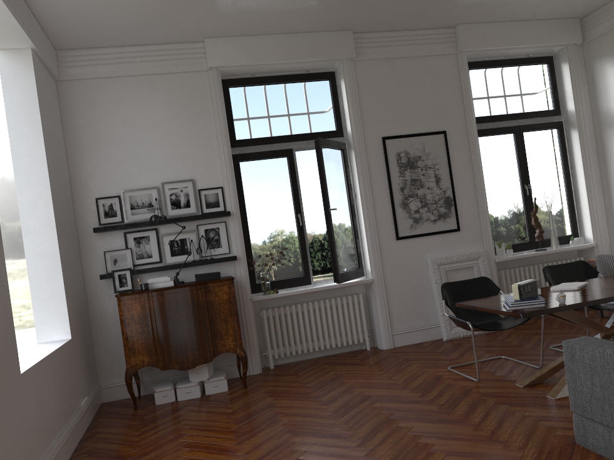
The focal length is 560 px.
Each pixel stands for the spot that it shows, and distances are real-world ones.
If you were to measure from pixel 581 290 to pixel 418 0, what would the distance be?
3661 millimetres

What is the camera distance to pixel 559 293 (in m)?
4.66

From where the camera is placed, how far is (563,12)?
24.1 feet

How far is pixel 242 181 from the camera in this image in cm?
695

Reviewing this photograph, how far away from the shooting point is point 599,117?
7.62m

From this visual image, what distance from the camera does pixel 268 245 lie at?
6.98m

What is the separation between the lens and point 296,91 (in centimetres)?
716

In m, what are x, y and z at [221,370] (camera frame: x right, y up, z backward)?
(-0.97, -1.60, -6.29)

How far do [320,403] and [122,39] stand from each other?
14.7 ft

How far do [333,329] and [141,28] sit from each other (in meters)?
4.11

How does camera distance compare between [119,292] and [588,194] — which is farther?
[588,194]

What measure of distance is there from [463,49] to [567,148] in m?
2.20

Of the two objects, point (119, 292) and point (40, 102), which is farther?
point (119, 292)

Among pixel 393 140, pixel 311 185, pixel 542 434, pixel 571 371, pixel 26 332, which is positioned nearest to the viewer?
pixel 571 371

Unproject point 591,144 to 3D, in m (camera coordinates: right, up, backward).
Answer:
(3.96, 1.19, -7.72)

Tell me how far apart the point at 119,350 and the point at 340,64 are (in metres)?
4.37

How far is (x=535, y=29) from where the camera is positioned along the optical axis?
745 cm

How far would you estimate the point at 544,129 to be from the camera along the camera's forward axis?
7.86m

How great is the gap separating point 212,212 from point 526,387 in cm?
383

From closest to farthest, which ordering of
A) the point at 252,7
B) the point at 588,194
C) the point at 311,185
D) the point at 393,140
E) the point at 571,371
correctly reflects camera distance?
the point at 571,371, the point at 252,7, the point at 393,140, the point at 588,194, the point at 311,185

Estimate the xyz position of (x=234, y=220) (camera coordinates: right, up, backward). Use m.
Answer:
(-0.87, 0.11, -6.59)

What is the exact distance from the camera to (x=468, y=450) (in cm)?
355

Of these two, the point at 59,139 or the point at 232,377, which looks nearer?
the point at 59,139
